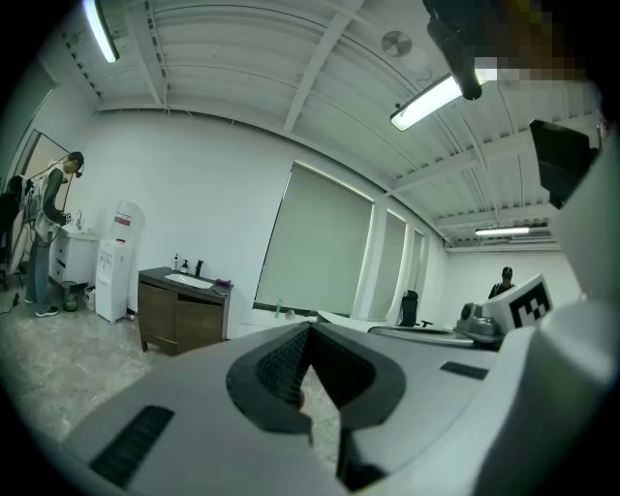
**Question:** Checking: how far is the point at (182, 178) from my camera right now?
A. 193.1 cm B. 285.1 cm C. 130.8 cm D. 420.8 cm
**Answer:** C.

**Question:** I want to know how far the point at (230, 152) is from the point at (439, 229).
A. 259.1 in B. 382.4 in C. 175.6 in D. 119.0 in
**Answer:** C.

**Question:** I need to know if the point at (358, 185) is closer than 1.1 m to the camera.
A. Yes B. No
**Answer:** B.

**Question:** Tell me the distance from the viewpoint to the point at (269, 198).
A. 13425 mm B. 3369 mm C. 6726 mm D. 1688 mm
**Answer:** D.

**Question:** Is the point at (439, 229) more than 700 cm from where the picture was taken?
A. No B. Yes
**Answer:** A.

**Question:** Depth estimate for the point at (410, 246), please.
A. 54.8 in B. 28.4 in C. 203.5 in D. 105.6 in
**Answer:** D.

